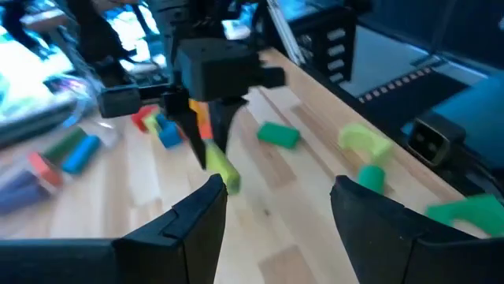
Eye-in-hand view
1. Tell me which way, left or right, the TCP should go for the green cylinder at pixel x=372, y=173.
Relative to the end effector, the green cylinder at pixel x=372, y=173 falls on the right.
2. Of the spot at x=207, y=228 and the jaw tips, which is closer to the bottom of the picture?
The spot at x=207, y=228 is closer to the bottom edge than the jaw tips.
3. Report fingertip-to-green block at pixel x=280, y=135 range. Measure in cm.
From the end effector fingertips to the green block at pixel x=280, y=135 it is 26.6 centimeters.
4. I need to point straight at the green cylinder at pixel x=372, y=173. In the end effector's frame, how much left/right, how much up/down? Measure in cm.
The sideways and vertical offset from the gripper's axis to the green cylinder at pixel x=372, y=173 is 12.0 centimeters to the right and 7.1 centimeters down.
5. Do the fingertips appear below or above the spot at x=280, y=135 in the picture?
The fingertips appear below the spot at x=280, y=135 in the picture.
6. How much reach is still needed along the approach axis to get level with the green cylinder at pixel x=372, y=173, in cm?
In the gripper's forward direction, the gap from the tips to the green cylinder at pixel x=372, y=173 measures 15.8 centimeters.
